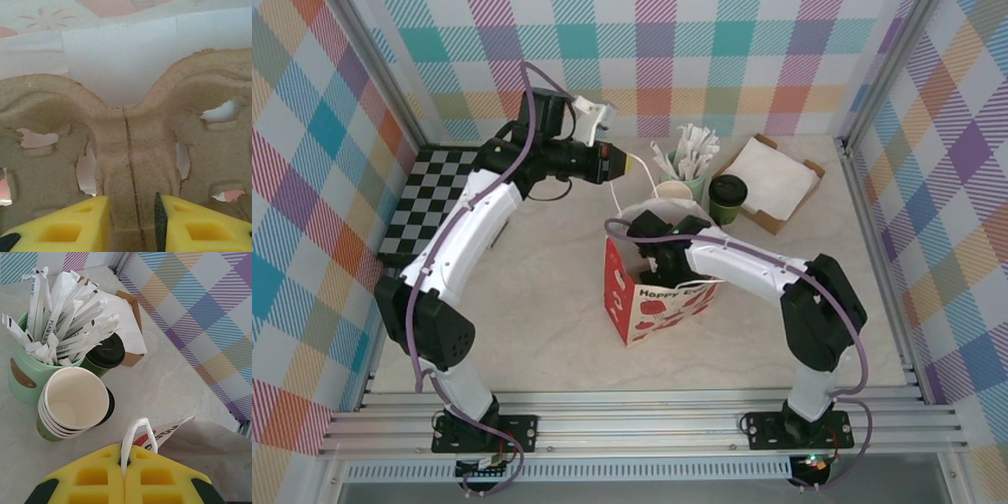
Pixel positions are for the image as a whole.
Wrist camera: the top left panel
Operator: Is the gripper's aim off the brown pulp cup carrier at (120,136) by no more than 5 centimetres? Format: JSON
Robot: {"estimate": true}
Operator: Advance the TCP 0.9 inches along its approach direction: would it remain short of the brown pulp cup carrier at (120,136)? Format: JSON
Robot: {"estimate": false}
